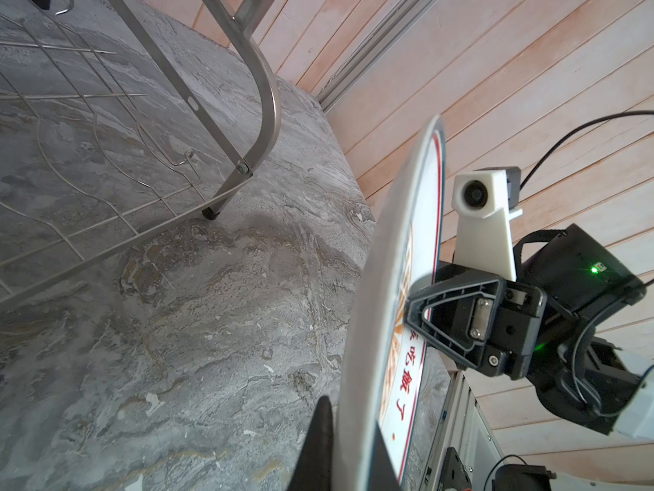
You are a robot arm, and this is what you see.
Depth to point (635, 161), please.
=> 43.4cm.
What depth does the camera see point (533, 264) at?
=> 25.4cm.
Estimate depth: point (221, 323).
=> 26.4cm.
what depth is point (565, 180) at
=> 48.5cm.
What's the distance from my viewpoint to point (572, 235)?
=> 23.9cm.
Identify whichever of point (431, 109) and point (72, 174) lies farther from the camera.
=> Point (431, 109).
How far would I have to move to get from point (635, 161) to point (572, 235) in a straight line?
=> 37.8cm.
